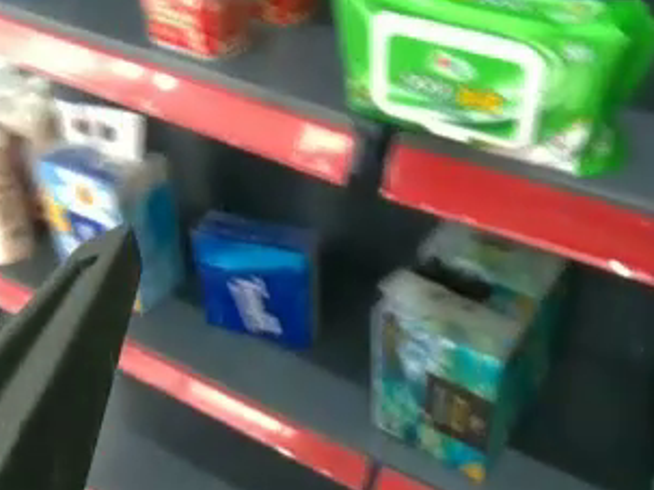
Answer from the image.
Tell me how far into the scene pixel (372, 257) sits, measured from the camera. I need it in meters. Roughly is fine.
0.96 meters
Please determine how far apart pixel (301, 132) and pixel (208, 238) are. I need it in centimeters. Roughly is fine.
33 centimeters
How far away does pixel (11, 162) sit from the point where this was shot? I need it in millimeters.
983 millimeters
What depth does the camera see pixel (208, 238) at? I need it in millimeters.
832 millimeters
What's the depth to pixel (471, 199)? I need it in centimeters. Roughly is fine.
49 centimeters
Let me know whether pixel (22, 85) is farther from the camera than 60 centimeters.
yes
